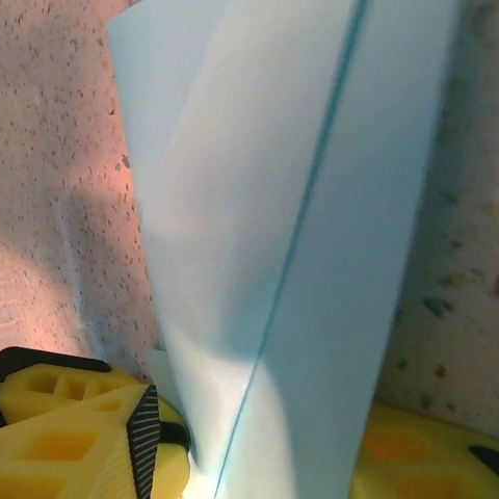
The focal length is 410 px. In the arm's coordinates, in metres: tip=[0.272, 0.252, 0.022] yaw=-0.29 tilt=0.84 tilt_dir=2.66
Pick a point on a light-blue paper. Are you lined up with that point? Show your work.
Light-blue paper: pixel (280, 116)
Spot straight below the gripper: (249, 389)
Error right in the image ≈ 0.005 m
Error up in the image ≈ 0.063 m
Image right, in the arm's axes = (cos(yaw), sin(yaw)) = (cos(-0.29), sin(-0.29)) = (0.958, -0.286)
Image up, in the arm's axes = (-sin(yaw), cos(yaw)) = (0.286, 0.958)
Move = error right × image right + error up × image up = 0.005 × (0.958, -0.286) + 0.063 × (0.286, 0.958) = (0.023, 0.059) m
New position = tip + move = (0.272, 0.252) + (0.023, 0.059) = (0.295, 0.311) m
Length of the move = √(0.023² + 0.059²) = 0.063 m
Lined up (within 0.02 m)? 0.063 ≥ 0.02, so no
